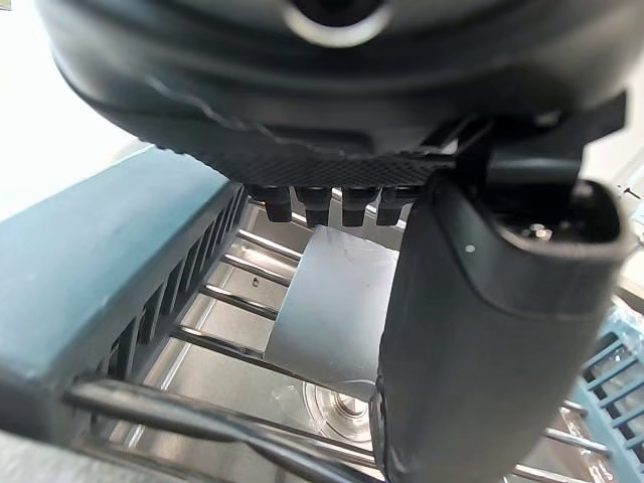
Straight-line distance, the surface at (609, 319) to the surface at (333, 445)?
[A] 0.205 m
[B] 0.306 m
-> B
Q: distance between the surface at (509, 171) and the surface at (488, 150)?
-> 0.004 m
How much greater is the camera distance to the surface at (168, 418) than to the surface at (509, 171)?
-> 0.023 m
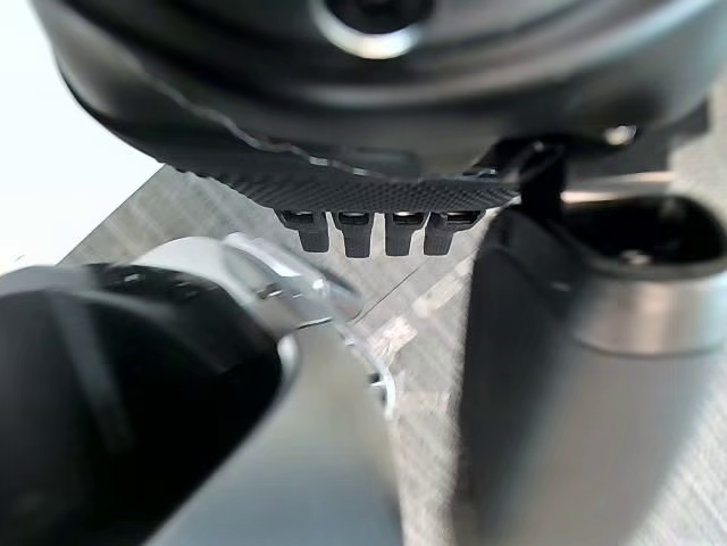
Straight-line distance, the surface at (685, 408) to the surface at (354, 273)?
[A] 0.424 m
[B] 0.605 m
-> B
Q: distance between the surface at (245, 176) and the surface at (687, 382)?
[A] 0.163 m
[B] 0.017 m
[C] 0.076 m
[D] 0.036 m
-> C
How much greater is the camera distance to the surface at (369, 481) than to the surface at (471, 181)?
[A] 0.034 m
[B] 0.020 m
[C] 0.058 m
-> A
